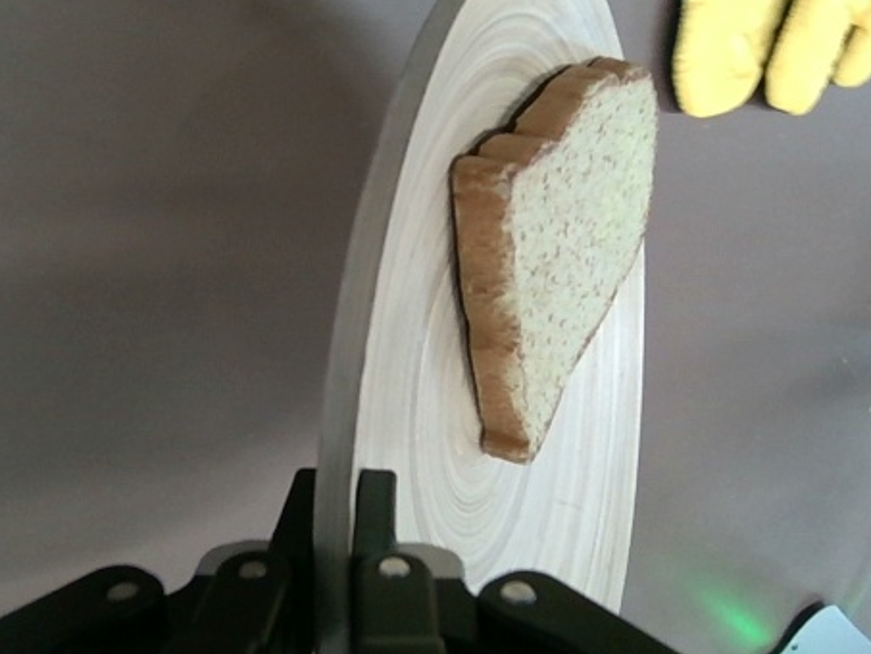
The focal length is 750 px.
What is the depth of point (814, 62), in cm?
52.2
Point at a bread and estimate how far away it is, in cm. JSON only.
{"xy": [550, 195], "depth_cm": 23.5}
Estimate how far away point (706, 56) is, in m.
0.477
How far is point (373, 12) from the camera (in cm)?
36.5
